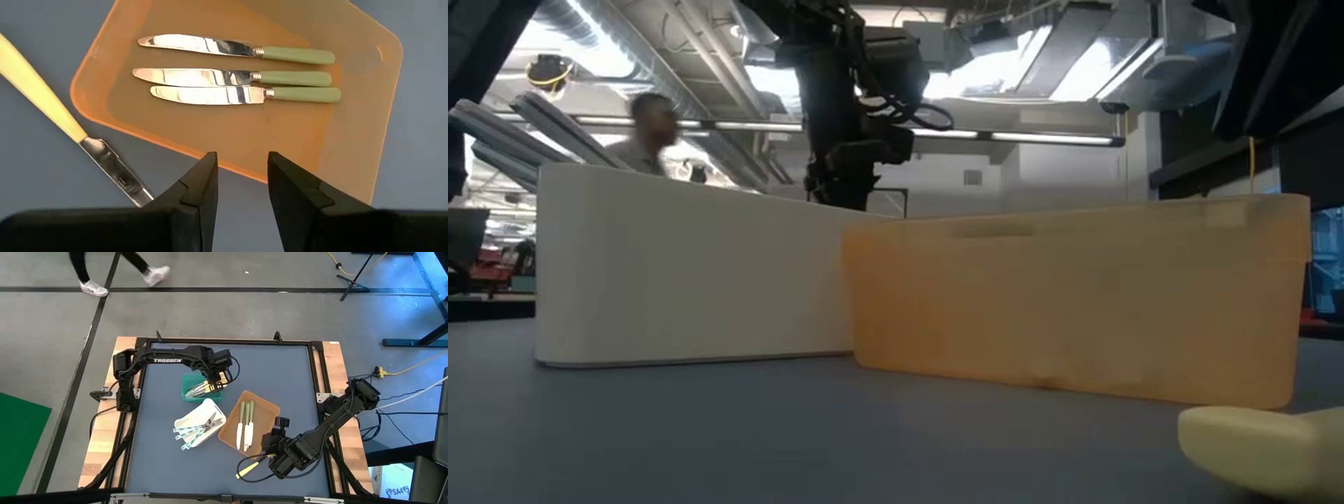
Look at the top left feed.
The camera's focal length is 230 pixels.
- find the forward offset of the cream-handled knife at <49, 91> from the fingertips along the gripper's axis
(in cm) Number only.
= 8.5
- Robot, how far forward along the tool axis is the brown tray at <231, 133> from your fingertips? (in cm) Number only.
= 12.0
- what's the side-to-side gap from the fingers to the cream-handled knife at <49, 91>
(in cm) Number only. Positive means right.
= -15.1
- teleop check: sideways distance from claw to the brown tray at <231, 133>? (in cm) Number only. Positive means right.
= -0.2
